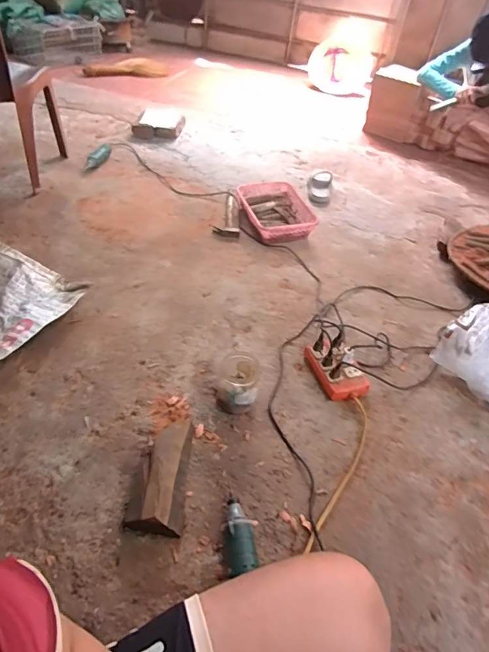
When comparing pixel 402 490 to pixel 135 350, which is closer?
pixel 402 490

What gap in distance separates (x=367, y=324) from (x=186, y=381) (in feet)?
1.817

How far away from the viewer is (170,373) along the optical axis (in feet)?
3.535

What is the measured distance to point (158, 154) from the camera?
6.180 ft

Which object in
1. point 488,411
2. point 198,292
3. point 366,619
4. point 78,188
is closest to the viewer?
point 366,619

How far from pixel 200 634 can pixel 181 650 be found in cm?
2.5

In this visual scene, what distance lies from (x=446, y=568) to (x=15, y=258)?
4.079 feet

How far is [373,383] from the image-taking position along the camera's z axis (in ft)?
3.669

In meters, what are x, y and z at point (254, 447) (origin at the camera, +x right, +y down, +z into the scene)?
(0.022, 0.260, 0.957)

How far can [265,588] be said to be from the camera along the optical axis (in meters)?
0.542

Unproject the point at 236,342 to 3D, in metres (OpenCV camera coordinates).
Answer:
(-0.023, 0.042, 1.176)

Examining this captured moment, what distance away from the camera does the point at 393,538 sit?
33.35 inches

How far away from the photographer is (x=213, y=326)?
121.2 cm

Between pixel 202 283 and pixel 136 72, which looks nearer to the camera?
pixel 202 283

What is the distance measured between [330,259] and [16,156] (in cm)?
131.9

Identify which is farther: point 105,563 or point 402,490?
point 402,490

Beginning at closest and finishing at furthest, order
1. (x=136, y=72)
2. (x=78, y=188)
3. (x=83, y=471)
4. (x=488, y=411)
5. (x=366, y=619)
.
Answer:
(x=366, y=619)
(x=83, y=471)
(x=488, y=411)
(x=78, y=188)
(x=136, y=72)

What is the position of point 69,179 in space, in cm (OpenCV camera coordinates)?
(-69.2, -58.0, 169.6)

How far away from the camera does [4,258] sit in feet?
3.966

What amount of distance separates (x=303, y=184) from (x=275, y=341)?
892mm

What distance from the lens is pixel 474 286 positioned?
1.384m

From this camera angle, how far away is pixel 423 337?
125.9 centimetres

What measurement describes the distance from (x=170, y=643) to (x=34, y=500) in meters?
0.436
